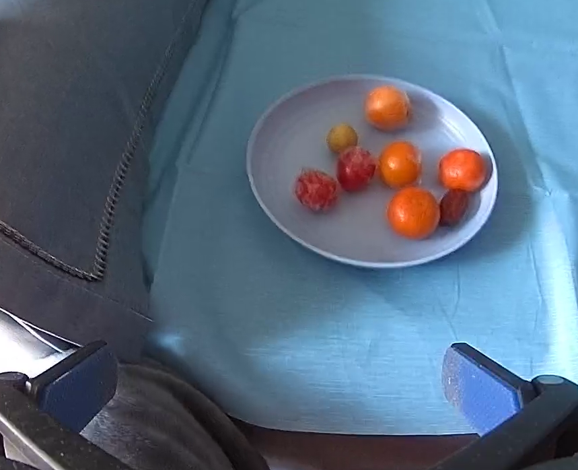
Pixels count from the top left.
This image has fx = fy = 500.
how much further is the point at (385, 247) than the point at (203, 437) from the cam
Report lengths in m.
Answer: about 0.077 m
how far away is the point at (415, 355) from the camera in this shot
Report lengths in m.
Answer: about 0.325 m
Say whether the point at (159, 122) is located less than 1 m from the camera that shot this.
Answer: yep
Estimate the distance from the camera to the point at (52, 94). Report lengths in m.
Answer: about 0.296 m
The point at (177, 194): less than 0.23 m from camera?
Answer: nope
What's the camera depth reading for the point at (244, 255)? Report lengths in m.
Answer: about 0.361 m
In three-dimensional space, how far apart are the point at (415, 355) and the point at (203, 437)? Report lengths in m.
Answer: about 0.149 m
